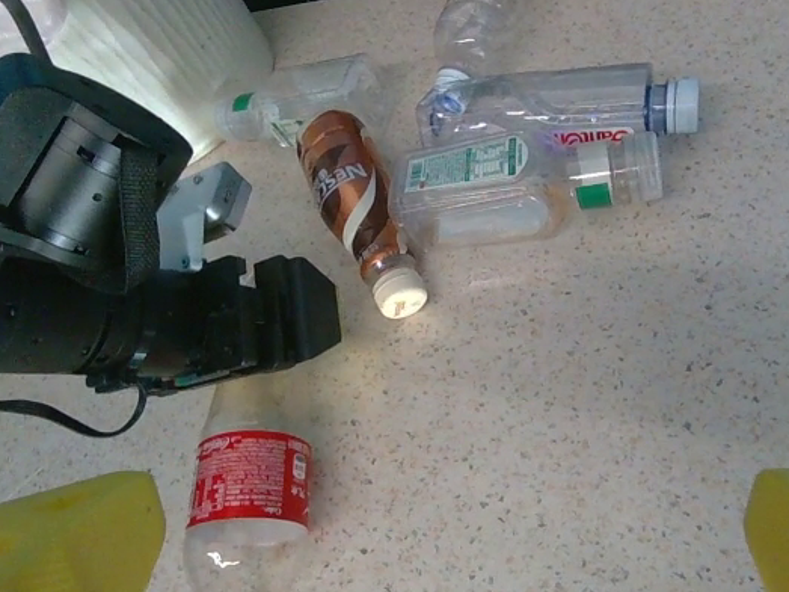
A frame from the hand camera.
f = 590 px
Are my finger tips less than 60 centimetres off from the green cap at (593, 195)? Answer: Yes.
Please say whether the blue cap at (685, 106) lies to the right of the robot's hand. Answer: Yes.
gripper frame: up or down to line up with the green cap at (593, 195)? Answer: Down.
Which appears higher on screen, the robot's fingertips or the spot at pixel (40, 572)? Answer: The robot's fingertips.
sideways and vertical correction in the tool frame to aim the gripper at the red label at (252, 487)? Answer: Left by 9.7 centimetres, down by 15.1 centimetres.
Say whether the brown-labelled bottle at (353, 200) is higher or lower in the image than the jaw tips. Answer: Higher.
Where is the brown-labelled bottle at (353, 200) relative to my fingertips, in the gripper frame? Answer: Left by 6.1 centimetres, down by 5.2 centimetres, forward by 30.3 centimetres.
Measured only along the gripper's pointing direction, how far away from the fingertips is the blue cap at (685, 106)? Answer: 28.8 centimetres.
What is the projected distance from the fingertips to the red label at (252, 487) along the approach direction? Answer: 15.0 centimetres.
